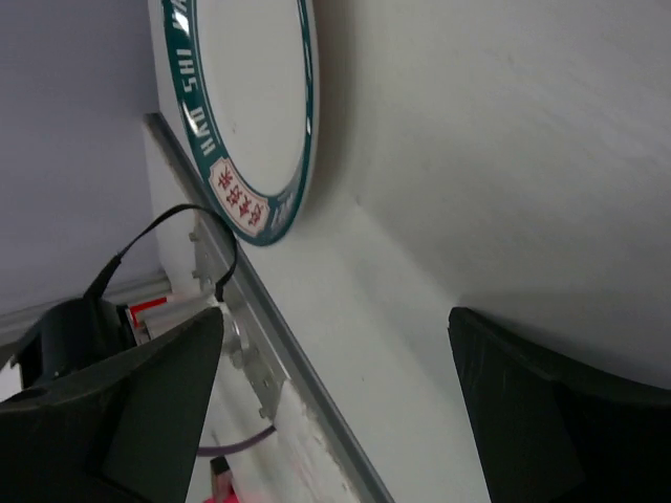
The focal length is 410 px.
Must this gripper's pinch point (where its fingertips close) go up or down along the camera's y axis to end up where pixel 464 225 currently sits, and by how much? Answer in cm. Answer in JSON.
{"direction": "up", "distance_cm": 3.3}

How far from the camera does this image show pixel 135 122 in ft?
1.677

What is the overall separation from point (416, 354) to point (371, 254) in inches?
1.88

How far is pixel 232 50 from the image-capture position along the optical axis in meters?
0.239

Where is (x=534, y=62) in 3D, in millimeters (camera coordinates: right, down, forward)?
(48, -48, 102)

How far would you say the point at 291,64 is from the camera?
19.3 cm

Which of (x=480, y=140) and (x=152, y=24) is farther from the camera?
(x=152, y=24)

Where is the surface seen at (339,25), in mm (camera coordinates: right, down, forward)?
(-1, -90, 161)

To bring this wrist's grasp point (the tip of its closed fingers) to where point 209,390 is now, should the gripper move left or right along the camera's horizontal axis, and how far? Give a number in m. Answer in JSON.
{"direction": "left", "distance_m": 0.040}

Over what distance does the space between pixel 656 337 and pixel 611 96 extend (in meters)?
0.056

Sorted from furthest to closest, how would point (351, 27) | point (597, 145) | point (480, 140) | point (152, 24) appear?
1. point (152, 24)
2. point (351, 27)
3. point (480, 140)
4. point (597, 145)

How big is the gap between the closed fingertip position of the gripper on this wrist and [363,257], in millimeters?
49

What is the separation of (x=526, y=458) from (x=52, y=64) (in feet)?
1.748

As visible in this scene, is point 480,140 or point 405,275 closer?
point 480,140

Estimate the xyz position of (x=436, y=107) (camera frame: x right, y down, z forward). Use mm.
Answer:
(31, -47, 132)

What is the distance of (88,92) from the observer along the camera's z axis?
45.8 centimetres

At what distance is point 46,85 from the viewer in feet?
1.418

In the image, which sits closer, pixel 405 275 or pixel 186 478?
pixel 186 478

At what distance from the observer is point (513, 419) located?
0.319 ft

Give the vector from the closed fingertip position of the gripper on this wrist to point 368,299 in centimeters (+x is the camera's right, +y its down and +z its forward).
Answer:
(1.5, -0.2, 4.9)

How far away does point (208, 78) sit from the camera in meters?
0.279

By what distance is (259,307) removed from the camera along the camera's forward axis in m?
0.328

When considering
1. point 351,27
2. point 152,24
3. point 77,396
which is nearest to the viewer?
point 77,396

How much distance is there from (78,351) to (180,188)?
0.202 m

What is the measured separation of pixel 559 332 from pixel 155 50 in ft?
1.465

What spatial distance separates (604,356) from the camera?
4.23 inches

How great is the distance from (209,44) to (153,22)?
0.179 meters
